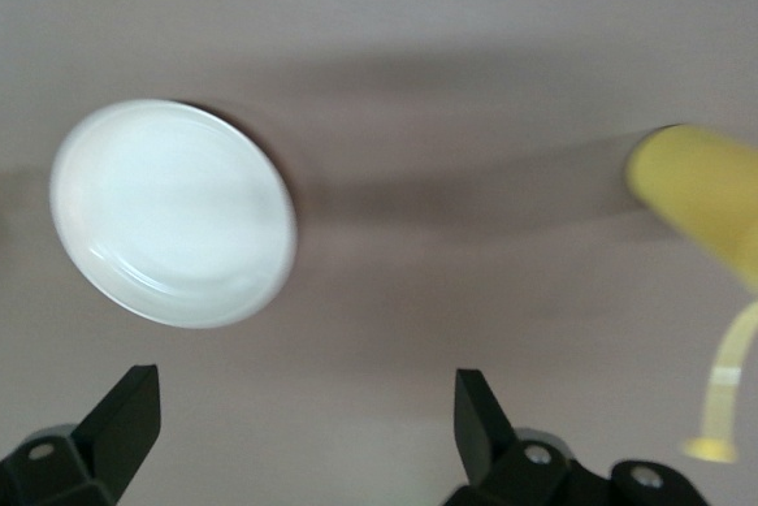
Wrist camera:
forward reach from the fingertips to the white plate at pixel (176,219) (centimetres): 26.9
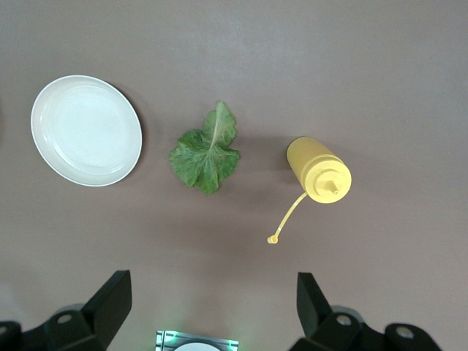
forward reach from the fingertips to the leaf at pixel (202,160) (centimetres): 36.4
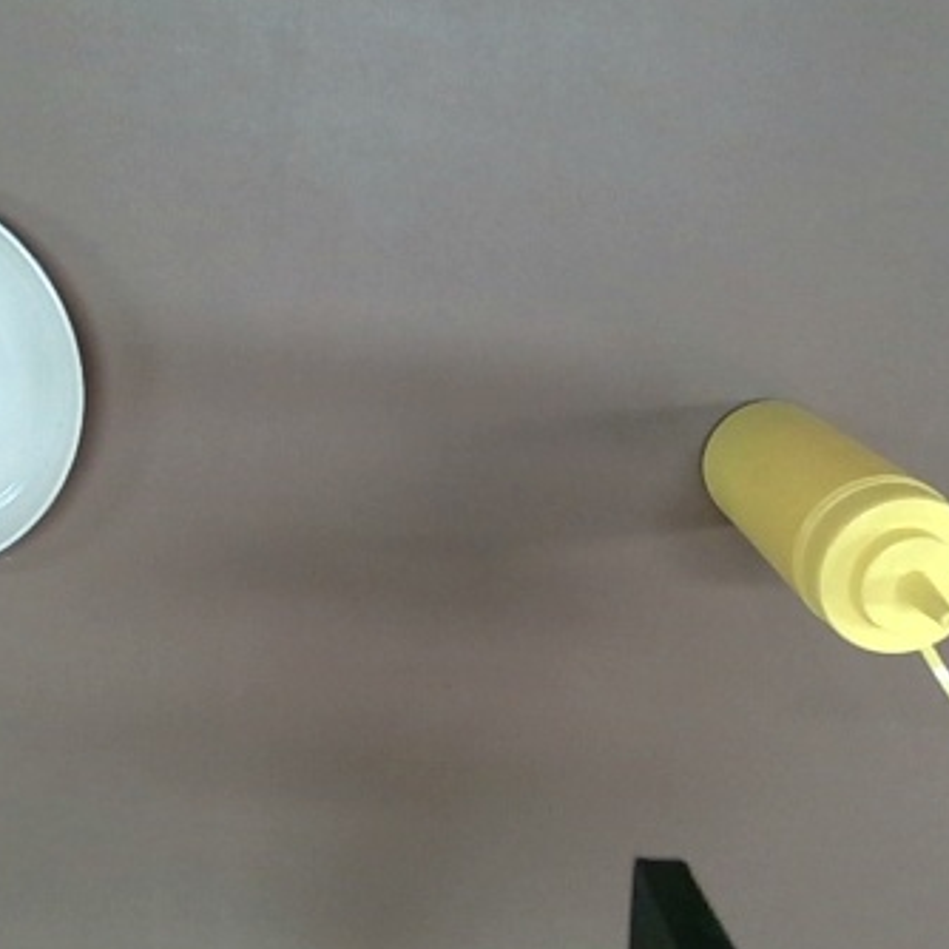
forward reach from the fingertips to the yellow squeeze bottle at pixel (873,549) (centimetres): 22.7
